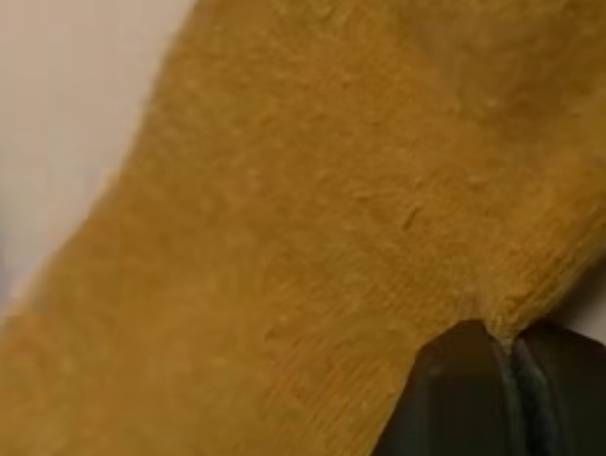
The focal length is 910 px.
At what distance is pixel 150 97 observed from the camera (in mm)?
136

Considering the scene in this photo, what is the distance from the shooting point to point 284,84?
12.2 cm

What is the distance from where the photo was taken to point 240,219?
0.12 m

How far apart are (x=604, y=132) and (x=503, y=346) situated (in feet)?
0.08

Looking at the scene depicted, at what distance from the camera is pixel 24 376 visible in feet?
0.47

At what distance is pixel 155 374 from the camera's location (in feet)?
0.41

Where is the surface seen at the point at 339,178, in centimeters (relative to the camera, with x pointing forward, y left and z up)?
(11.4, -0.5, 0.6)

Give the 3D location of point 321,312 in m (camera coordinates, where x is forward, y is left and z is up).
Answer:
(0.111, -0.002, -0.010)

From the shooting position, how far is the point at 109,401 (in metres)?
0.13

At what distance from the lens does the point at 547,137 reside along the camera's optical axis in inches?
3.70

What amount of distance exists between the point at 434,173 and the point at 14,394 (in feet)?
0.26

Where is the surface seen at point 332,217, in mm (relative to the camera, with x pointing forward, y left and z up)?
(113, -4, 1)

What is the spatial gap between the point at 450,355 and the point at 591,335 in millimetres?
14

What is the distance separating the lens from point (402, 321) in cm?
10.3

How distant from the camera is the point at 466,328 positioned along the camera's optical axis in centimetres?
9.3

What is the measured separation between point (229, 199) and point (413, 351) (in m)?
0.04

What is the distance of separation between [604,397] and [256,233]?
0.183 feet
